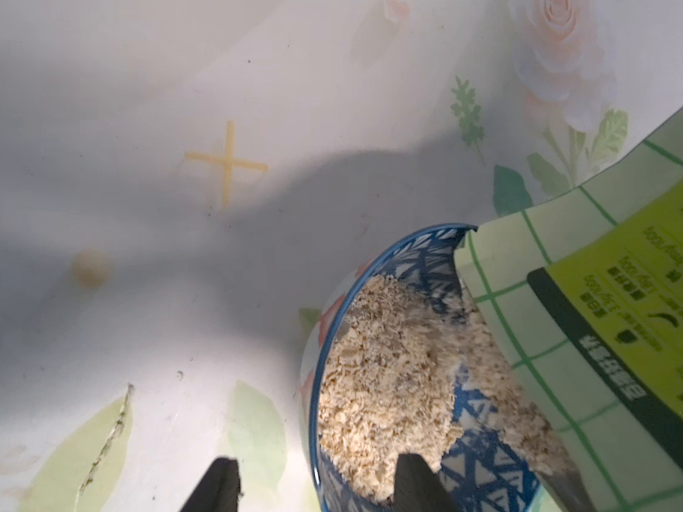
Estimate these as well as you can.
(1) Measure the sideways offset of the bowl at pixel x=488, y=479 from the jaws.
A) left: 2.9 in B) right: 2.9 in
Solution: B)
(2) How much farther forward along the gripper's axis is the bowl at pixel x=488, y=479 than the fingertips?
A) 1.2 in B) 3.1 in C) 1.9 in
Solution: C)
